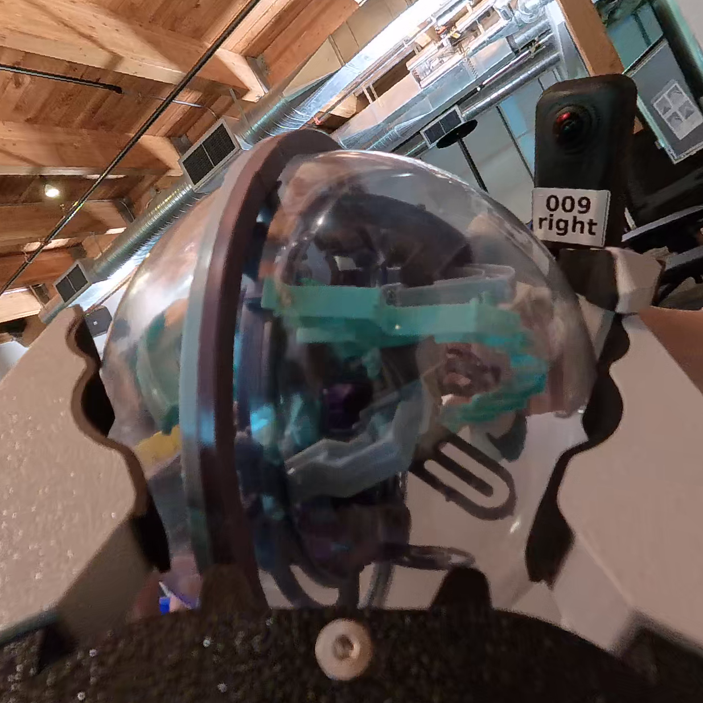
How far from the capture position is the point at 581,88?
22.0cm

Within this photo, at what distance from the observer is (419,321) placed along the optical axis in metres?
0.113

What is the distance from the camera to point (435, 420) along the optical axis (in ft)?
0.370

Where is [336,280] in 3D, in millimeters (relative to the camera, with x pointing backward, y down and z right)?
(-113, -18, -4)

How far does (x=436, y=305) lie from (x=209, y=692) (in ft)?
0.293

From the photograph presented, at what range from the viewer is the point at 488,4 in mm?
4570

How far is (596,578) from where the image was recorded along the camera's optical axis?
0.063m

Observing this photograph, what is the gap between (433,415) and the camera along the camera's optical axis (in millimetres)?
113

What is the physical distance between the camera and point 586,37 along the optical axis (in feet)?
10.405

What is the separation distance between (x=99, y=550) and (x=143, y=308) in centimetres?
6.7

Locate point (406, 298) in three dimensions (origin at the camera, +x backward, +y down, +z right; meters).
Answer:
(-0.114, -0.014, 0.014)

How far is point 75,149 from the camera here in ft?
12.615

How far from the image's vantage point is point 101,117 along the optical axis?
3.949m

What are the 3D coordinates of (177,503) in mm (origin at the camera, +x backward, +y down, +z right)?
(-104, 34, -39)

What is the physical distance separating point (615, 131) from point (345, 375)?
203 millimetres
